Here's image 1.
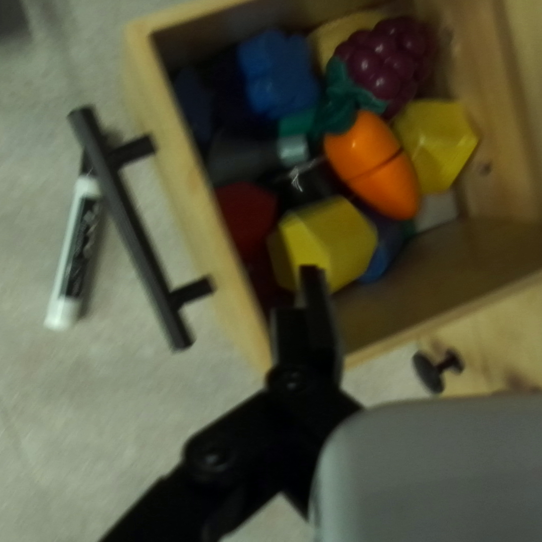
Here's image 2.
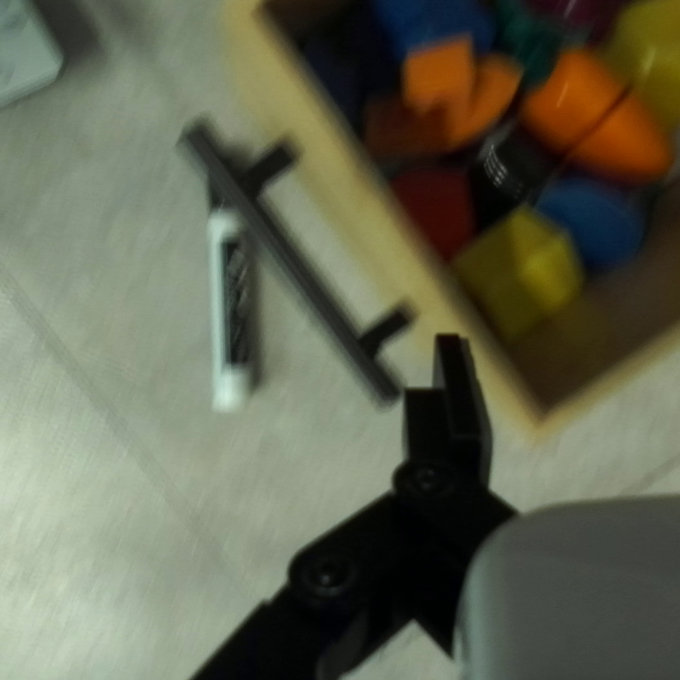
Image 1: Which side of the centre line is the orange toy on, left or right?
right
